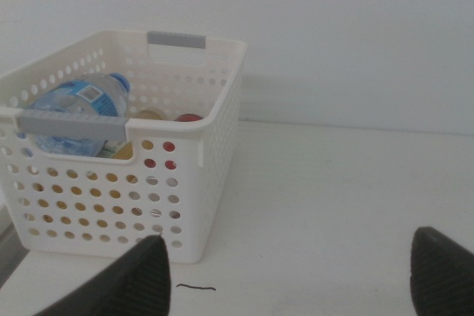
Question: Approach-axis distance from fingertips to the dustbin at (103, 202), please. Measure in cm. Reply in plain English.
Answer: For the fingertips to be even with the dustbin at (103, 202), the arm must advance 18.8 cm.

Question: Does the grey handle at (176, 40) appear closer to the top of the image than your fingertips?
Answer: Yes.

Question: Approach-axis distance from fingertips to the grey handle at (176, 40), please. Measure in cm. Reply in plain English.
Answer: For the fingertips to be even with the grey handle at (176, 40), the arm must advance 42.1 cm.

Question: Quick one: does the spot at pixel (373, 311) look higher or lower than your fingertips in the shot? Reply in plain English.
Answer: The spot at pixel (373, 311) is lower in the shot.

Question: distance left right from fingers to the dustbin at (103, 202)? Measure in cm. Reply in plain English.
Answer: The TCP must translate sideways to align with the dustbin at (103, 202), by 14.4 cm to the left.

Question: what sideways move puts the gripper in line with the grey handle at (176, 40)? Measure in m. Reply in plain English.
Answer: Taken left-right from the claw, the grey handle at (176, 40) is located 0.130 m to the left.

